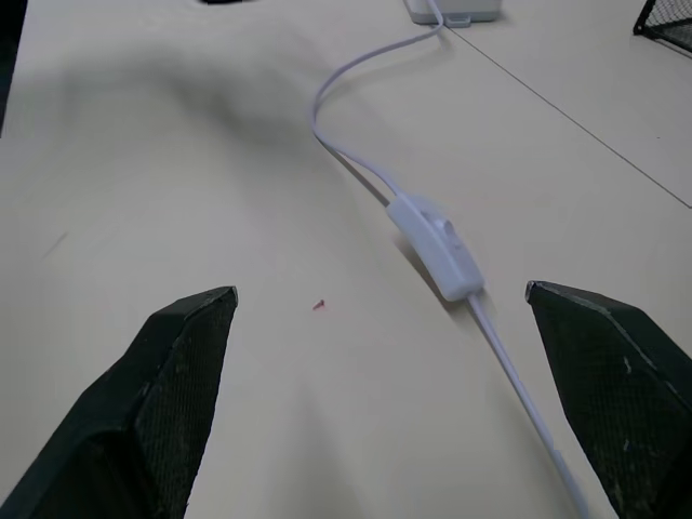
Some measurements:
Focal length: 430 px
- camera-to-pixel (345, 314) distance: 21.3 cm.
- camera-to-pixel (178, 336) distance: 7.0 cm.
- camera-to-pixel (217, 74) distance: 36.2 cm.
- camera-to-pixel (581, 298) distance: 8.2 cm.
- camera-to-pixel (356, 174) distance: 28.0 cm.
